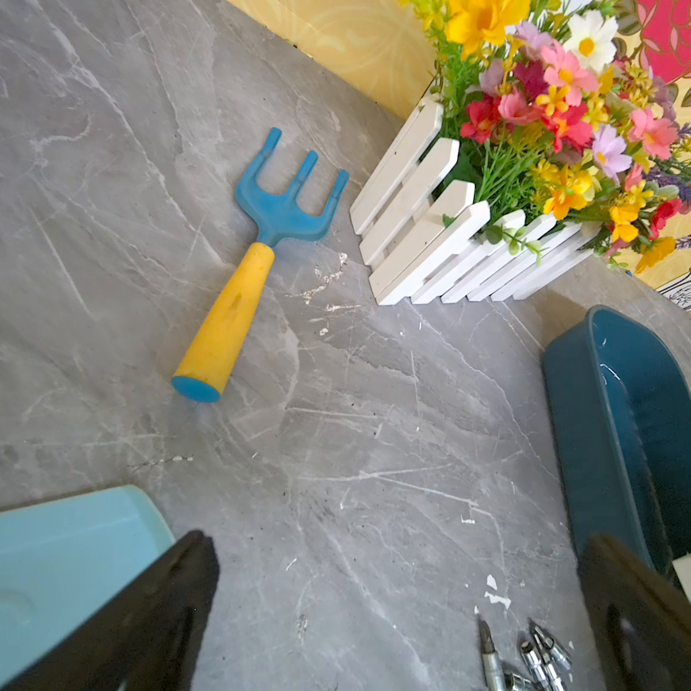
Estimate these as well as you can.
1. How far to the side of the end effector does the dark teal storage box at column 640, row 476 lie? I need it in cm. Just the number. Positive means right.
26.3
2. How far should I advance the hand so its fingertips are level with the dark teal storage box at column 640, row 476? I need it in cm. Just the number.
23.9
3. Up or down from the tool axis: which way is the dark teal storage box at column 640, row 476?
down
